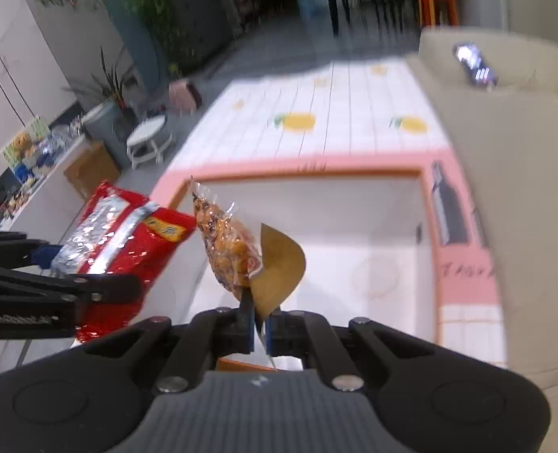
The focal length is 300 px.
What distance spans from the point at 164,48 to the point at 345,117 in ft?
8.91

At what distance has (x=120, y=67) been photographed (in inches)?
78.48

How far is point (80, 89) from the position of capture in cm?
163.6

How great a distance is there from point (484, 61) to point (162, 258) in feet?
2.94

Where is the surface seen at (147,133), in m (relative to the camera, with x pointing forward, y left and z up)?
(1.460, 0.711, 0.507)

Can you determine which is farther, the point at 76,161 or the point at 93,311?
the point at 76,161

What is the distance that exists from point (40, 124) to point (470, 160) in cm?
209.1

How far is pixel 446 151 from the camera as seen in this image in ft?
1.47

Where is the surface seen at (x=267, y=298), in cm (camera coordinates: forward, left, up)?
(11.5, 0.4, -2.8)

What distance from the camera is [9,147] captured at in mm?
1145

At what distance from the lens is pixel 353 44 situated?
2.26 m

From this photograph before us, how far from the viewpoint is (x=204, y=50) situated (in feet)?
8.92

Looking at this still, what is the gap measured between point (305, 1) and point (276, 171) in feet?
15.35

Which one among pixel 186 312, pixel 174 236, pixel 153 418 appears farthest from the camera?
pixel 186 312

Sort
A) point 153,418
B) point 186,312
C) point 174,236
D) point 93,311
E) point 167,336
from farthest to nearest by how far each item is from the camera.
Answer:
point 186,312
point 174,236
point 93,311
point 167,336
point 153,418

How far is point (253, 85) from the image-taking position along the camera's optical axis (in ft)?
2.83

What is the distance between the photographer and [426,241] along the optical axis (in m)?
0.26

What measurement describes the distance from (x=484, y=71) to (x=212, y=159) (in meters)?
0.74

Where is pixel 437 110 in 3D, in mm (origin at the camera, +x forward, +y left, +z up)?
(548, -347, 249)

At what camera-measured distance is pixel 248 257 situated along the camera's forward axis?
0.13 meters

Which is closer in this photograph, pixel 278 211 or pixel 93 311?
pixel 93 311

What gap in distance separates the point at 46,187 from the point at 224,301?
1.53 metres

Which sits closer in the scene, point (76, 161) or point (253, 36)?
point (76, 161)
